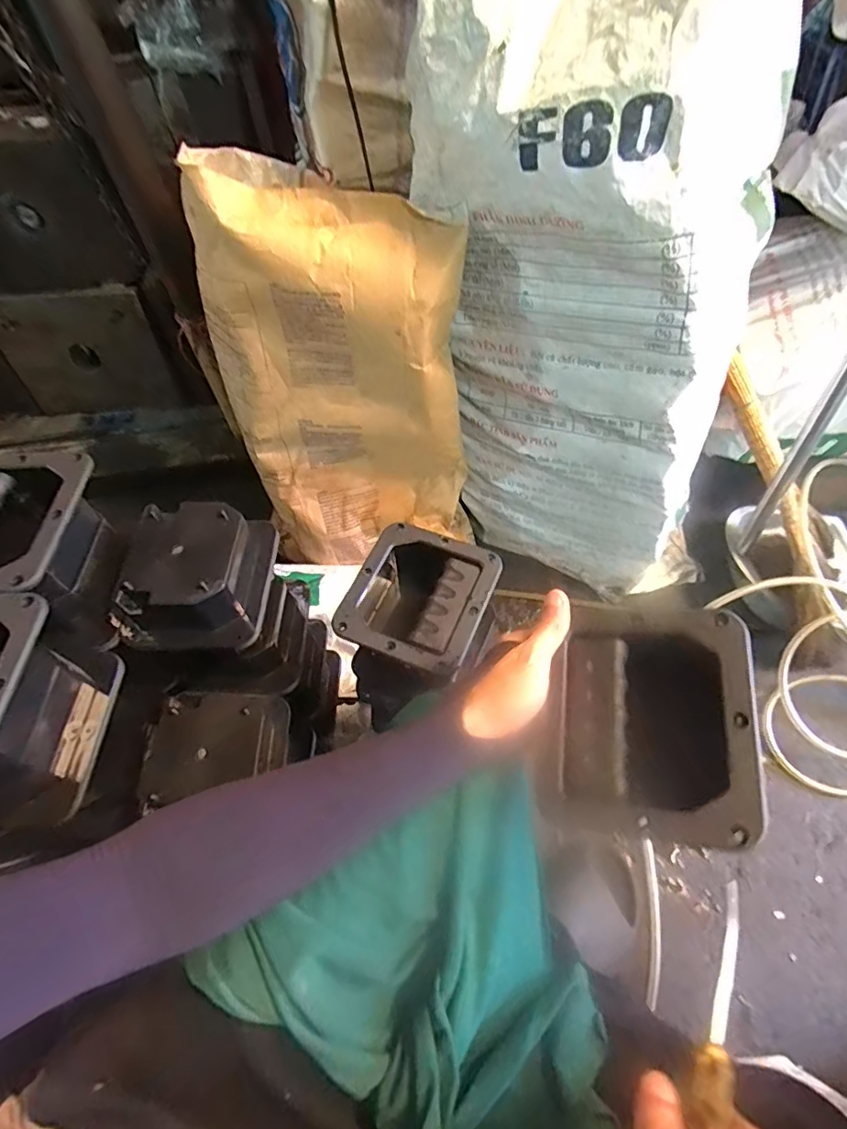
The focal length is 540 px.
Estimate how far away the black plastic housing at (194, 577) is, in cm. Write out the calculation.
Endpoints: (119, 576), (274, 576)
Real span ≈ 15.3 cm
Apparent span = 274 - 119 = 155 px
Depth = focal length × real span / apparent span = 540 × 15.3 / 155 = 53.3 cm
